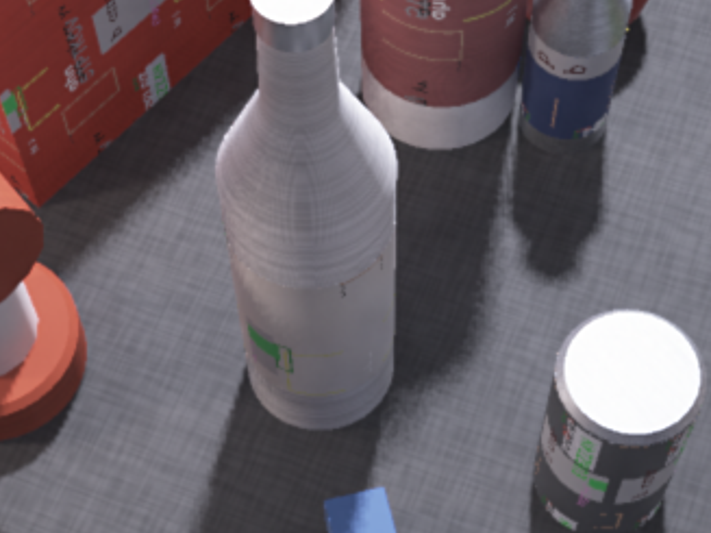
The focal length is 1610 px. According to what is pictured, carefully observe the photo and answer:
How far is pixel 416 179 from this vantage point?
2.941ft

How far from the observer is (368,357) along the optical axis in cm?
77.1

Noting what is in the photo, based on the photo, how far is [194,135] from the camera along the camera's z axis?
913 millimetres

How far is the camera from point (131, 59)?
877 mm

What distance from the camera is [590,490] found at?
74.0 centimetres
